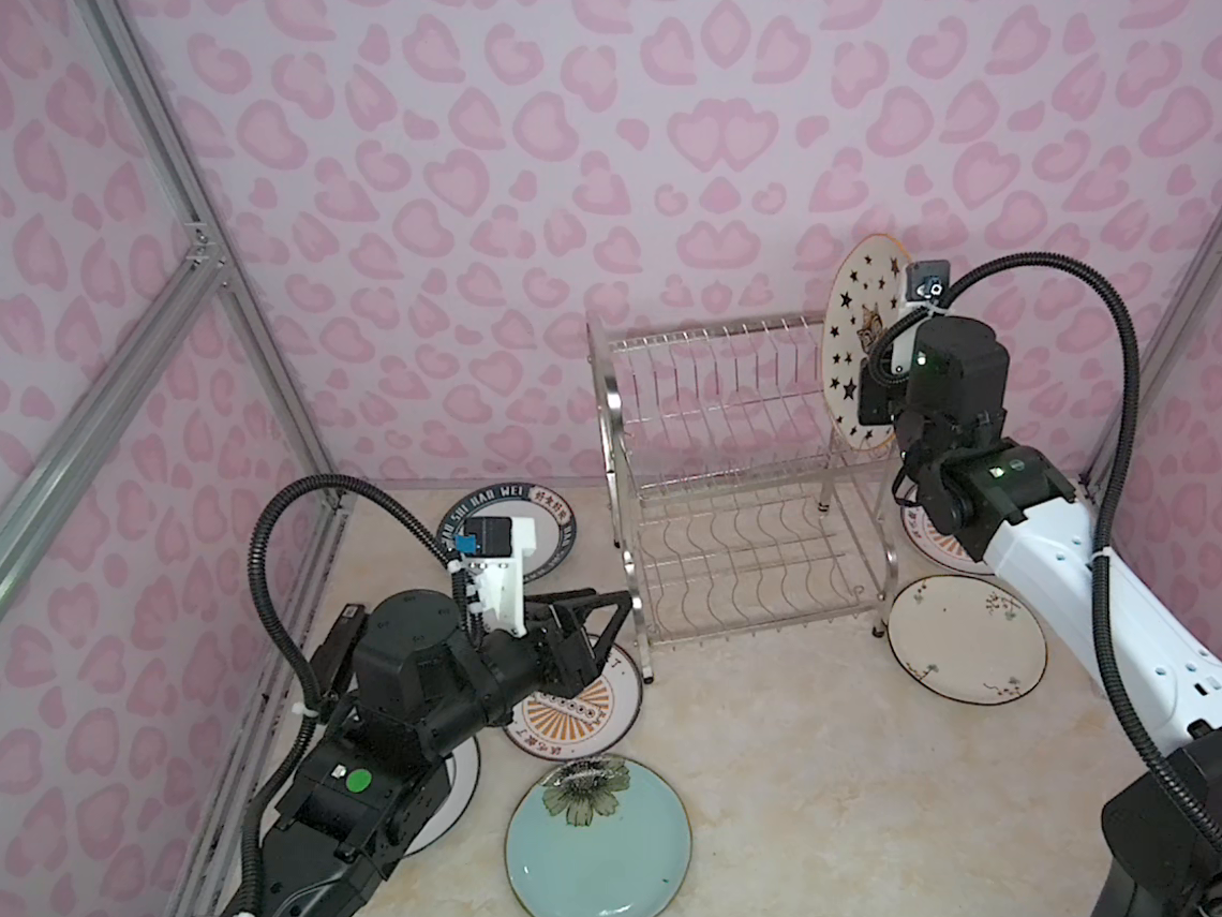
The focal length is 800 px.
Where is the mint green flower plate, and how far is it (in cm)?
(596, 848), 85.9 cm
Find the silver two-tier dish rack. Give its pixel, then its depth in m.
(746, 500), 1.139 m
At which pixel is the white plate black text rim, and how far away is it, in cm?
(554, 521), 117.2 cm
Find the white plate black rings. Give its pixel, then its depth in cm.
(464, 767), 93.1 cm
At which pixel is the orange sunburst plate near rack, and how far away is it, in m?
(548, 725), 0.967 m
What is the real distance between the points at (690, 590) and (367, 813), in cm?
59.3
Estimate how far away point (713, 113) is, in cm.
87.3
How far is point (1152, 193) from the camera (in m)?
0.933
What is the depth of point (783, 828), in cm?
89.6
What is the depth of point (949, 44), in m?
0.824
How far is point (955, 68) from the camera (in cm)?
83.8
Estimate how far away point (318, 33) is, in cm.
80.8
